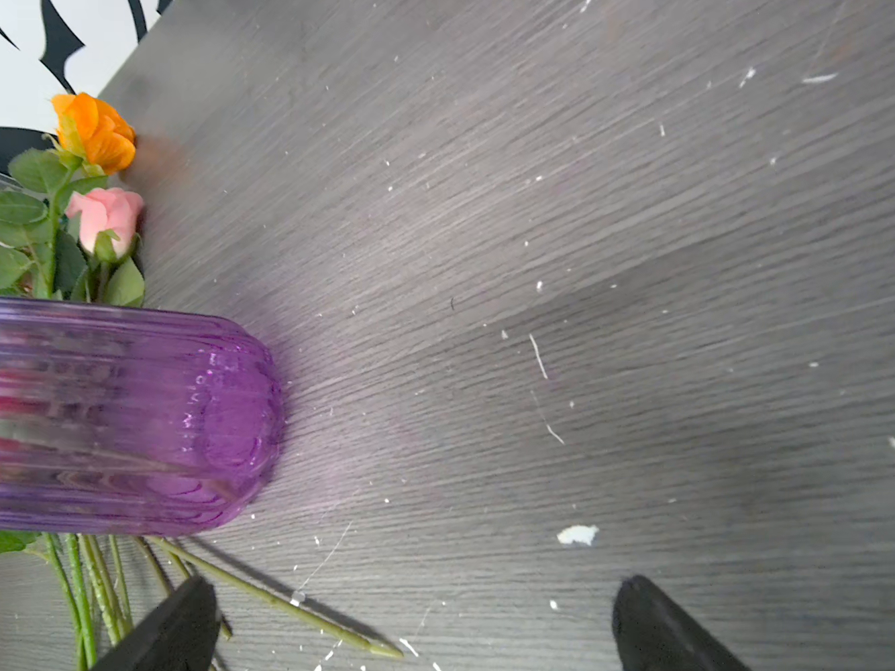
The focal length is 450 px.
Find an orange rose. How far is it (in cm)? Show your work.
Location: (95, 133)
Endpoints: (71, 154), (111, 107)
Size in the image = sqrt((111 - 71)^2 + (154 - 107)^2) = 62 px
True size: about 5.7 cm
Distance from the camera = focal length * true size / size in the image = 450 * 5.7 / 62 = 41.4 cm
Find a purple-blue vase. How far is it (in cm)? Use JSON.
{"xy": [6, 413], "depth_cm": 16.9}
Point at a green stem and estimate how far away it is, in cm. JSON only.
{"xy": [377, 647], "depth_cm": 17.9}
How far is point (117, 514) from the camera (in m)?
0.19
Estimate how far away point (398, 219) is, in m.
0.22
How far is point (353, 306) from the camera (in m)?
0.22
